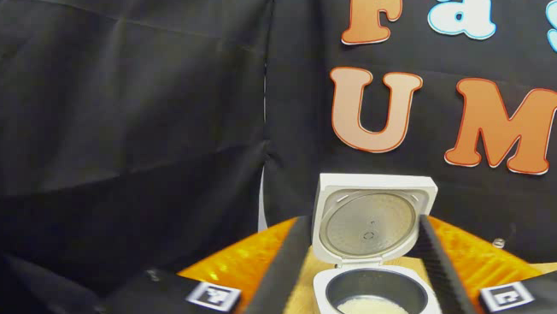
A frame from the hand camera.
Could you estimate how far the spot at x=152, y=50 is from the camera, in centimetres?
60.5 centimetres
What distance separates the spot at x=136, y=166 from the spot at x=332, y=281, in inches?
21.2 inches
